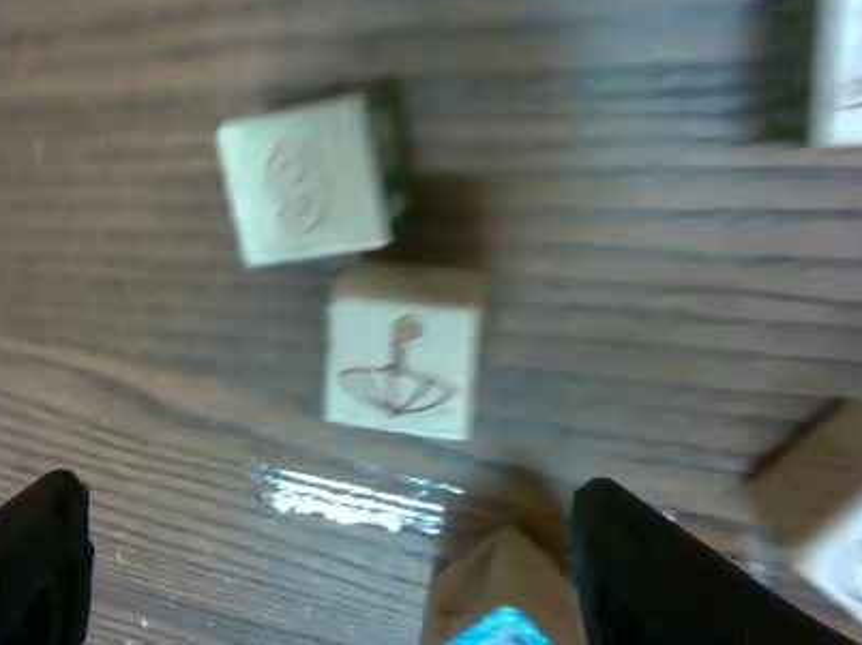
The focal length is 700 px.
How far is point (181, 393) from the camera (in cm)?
19.5
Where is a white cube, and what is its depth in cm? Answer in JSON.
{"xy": [404, 305], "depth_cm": 14.1}
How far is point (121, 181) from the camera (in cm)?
18.6
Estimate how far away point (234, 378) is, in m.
0.190
